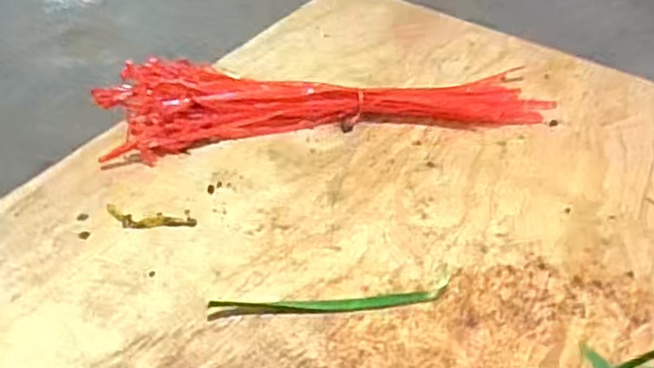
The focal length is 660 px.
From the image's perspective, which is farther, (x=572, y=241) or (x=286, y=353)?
(x=572, y=241)

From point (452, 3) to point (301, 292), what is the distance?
1.401m

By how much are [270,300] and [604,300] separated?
0.213 metres

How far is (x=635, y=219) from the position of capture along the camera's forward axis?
1.607 feet

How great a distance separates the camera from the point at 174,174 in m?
0.468

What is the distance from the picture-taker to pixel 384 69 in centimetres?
61.9

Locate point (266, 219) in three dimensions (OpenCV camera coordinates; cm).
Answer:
(-4.1, 2.4, 44.4)

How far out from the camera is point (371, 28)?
2.257 feet

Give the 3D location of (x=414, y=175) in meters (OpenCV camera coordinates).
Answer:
(0.067, -0.006, 0.502)

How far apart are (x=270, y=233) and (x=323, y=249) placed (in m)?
0.036

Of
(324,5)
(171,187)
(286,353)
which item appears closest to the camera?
(286,353)

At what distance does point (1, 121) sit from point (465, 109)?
1092 mm

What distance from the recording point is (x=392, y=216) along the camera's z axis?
462 mm

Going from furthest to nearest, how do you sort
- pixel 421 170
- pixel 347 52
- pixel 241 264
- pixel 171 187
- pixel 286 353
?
pixel 347 52 → pixel 421 170 → pixel 171 187 → pixel 241 264 → pixel 286 353

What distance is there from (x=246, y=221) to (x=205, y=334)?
94 mm

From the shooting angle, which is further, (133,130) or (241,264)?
(133,130)

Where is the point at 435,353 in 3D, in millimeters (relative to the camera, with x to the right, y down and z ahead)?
(62, 96, 377)

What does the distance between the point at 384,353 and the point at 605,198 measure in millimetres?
240

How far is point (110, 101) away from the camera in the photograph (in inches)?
20.87

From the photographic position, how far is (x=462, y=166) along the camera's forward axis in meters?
0.517

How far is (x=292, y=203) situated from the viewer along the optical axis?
460 millimetres

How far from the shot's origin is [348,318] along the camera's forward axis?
38.8 centimetres

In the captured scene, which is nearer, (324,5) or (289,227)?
(289,227)
